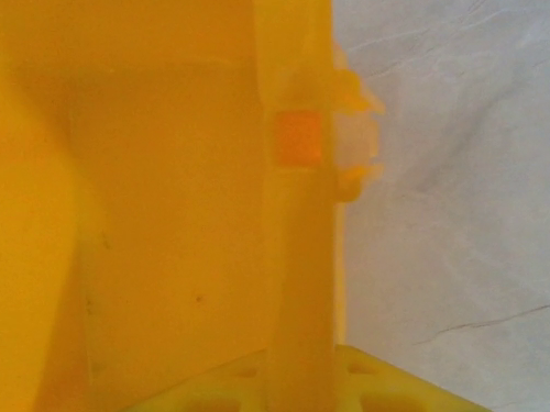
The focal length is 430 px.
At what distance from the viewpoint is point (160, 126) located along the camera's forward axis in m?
0.140

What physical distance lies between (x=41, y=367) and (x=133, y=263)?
0.044m

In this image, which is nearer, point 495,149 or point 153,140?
point 495,149

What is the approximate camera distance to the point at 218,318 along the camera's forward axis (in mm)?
144

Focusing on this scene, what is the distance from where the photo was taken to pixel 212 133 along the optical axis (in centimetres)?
13.6

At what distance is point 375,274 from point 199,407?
78 mm

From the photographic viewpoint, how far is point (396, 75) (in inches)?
4.82

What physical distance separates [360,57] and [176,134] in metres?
0.061

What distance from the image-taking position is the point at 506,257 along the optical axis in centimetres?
12.1

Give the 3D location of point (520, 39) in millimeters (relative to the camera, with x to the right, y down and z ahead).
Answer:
(65, -44, 112)

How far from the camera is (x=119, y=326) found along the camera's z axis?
15.3 cm

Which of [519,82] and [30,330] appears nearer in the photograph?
[519,82]

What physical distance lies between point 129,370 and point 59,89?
9.9cm

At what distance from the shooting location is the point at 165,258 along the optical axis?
146 millimetres

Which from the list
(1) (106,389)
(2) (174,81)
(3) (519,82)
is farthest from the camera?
(1) (106,389)

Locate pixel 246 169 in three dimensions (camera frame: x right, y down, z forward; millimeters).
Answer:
(-9, -11, 136)

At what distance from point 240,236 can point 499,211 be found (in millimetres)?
78

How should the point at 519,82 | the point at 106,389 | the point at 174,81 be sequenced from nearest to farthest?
the point at 519,82
the point at 174,81
the point at 106,389

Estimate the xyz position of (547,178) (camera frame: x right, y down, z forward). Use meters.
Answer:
(0.075, -0.008, 0.114)

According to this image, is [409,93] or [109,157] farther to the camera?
[109,157]

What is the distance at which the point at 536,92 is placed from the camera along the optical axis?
0.369 ft

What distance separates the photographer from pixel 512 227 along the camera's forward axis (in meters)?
0.119

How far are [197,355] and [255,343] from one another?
21mm
